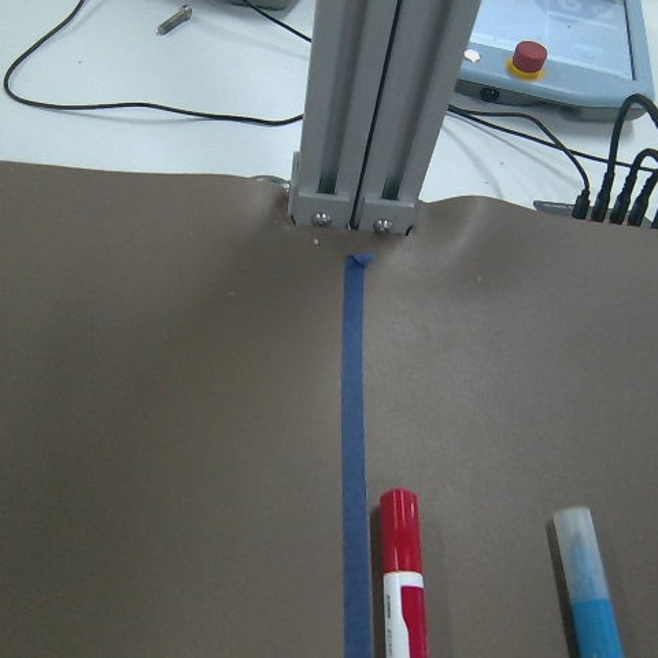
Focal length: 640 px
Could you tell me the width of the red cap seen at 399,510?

0.6 inches

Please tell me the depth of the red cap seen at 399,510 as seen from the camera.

10.1 inches

